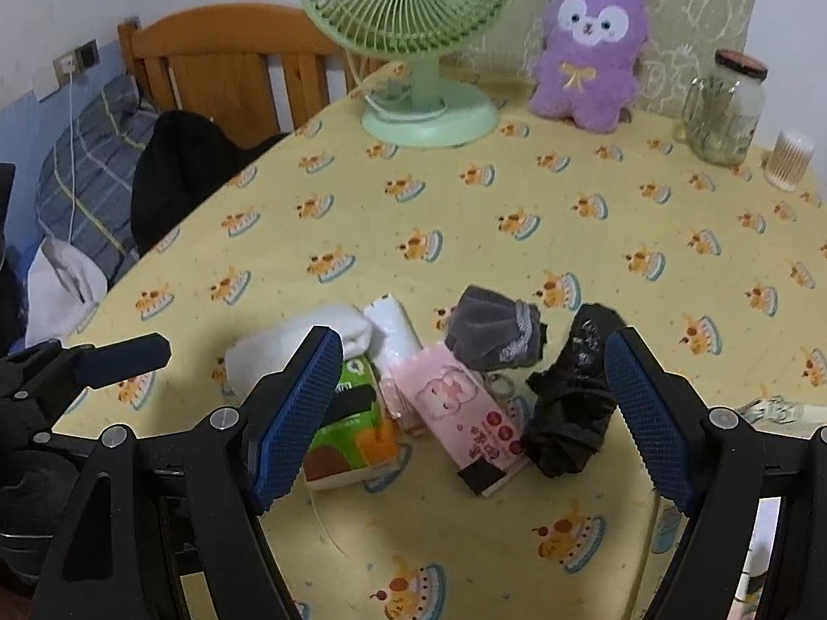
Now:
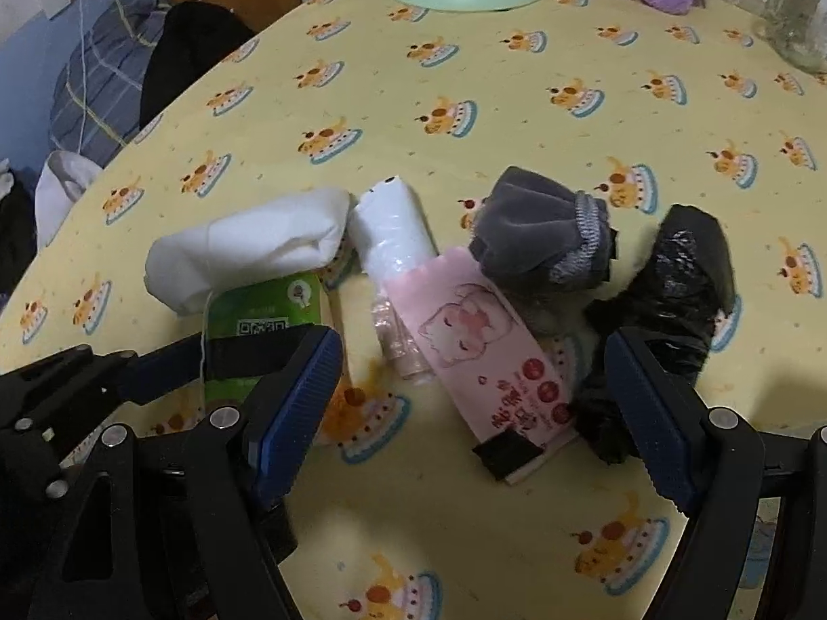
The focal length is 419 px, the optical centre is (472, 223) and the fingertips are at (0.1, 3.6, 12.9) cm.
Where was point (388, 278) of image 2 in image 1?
[391, 365]
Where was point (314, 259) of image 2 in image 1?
[358, 349]
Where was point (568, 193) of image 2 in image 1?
[510, 302]
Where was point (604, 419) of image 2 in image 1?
[543, 448]
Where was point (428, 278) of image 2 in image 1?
[418, 363]
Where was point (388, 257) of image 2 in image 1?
[388, 351]
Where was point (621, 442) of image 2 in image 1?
[560, 463]
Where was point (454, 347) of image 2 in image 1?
[439, 407]
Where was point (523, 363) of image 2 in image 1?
[486, 415]
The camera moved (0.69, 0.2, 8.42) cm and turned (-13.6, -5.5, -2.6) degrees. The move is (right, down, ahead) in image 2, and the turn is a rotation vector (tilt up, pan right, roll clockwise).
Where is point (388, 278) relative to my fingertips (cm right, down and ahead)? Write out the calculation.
Same point in image 1: (391, 365)
Lens distortion: too large to triangulate
Estimated depth ≈ 17.2 cm
Right of the camera = (x − centre x) × depth / focal length = (388 − 472) × 17.2 / 419 = -3.4 cm
Down from the camera = (y − centre y) × depth / focal length = (278 − 223) × 17.2 / 419 = 2.3 cm
Offset = (right, down, depth) − fingertips = (-3.4, 2.3, 17.2) − (0.1, 3.6, 12.9) = (-3.5, -1.3, 4.3) cm
Between the fingers? no
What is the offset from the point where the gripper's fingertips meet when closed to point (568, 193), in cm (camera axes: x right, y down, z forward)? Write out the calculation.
Same point in image 1: (510, 302)
Lens distortion: too large to triangulate
Estimated depth ≈ 17.1 cm
Right of the camera = (x − centre x) × depth / focal length = (568 − 472) × 17.1 / 419 = 3.9 cm
Down from the camera = (y − centre y) × depth / focal length = (193 − 223) × 17.1 / 419 = -1.2 cm
Offset = (right, down, depth) − fingertips = (3.9, -1.2, 17.1) − (0.1, 3.6, 12.9) = (3.8, -4.8, 4.2) cm
Between the fingers? no
